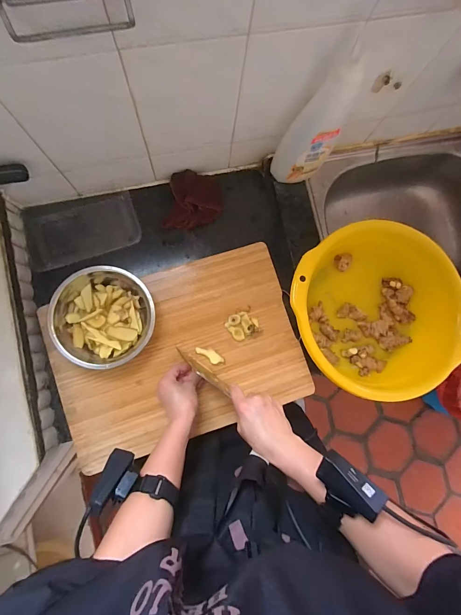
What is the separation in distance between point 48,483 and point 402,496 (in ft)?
4.498

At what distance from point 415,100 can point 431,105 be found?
1.66 inches

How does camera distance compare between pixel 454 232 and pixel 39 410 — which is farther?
pixel 454 232

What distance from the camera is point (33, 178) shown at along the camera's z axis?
0.502 m

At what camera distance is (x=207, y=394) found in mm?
565

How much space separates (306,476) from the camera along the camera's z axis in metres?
0.384

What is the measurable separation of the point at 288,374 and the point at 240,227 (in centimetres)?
30.5

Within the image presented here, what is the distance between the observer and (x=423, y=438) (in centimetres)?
145.1

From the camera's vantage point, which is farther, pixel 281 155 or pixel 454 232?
pixel 454 232

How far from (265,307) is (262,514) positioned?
34.0 centimetres

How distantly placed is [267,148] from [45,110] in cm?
36.1

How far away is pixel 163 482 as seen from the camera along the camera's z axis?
383 millimetres

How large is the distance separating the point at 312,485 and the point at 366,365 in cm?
27.1

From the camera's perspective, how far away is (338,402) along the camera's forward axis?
4.454ft

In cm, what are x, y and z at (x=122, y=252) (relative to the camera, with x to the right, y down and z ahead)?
(-20.7, -10.5, 58.6)

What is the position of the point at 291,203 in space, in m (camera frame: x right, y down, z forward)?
(0.122, -0.208, 0.612)

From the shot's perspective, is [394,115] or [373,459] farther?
[373,459]

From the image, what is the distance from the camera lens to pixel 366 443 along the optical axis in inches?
52.82

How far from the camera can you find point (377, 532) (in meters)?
0.320

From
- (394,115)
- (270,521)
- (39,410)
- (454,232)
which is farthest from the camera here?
(454,232)

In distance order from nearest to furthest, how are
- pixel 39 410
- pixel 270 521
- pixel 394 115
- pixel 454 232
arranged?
pixel 270 521, pixel 39 410, pixel 394 115, pixel 454 232

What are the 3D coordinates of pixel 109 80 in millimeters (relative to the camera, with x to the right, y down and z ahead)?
(-153, -288, 387)

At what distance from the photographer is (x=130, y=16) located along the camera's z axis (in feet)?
0.937
